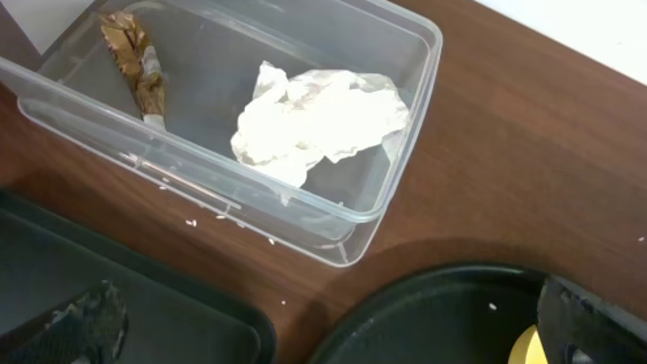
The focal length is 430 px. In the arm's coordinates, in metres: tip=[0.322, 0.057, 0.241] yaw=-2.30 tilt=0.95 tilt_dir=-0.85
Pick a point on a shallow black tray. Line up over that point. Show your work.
Shallow black tray: at (9, 259)
Spot straight below the gripper: (276, 350)
Gap right in the picture: about -0.198 m
Gap up in the picture: about 0.058 m
Picture right, in the arm's axes = (cos(yaw), sin(yaw)) = (cos(-2.30), sin(-2.30)) = (-0.666, -0.746)
Picture up, in the arm's axes = (-sin(yaw), cos(yaw)) = (0.746, -0.666)
Move = gap right * picture right + gap up * picture up = -0.198 * (-0.666, -0.746) + 0.058 * (0.746, -0.666) = (0.175, 0.109) m
Target = tip + move = (0.322, 0.057) + (0.175, 0.109) = (0.497, 0.166) m
Length of the move = sqrt(0.175^2 + 0.109^2) = 0.206 m
Lined up before moving (within 0.02 m)? 0.206 >= 0.02, so no
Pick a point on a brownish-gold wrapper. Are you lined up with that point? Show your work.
Brownish-gold wrapper: at (129, 45)
Spot straight below the gripper: (276, 350)
Gap right in the picture: about -0.151 m
Gap up in the picture: about 0.250 m
Picture right, in the arm's axes = (cos(yaw), sin(yaw)) = (cos(-2.30), sin(-2.30)) = (-0.666, -0.746)
Picture up, in the arm's axes = (-sin(yaw), cos(yaw)) = (0.746, -0.666)
Move = gap right * picture right + gap up * picture up = -0.151 * (-0.666, -0.746) + 0.250 * (0.746, -0.666) = (0.287, -0.054) m
Target = tip + move = (0.322, 0.057) + (0.287, -0.054) = (0.609, 0.003) m
Length of the move = sqrt(0.287^2 + (-0.054)^2) = 0.292 m
Lined up (within 0.02 m)? 0.292 >= 0.02, so no
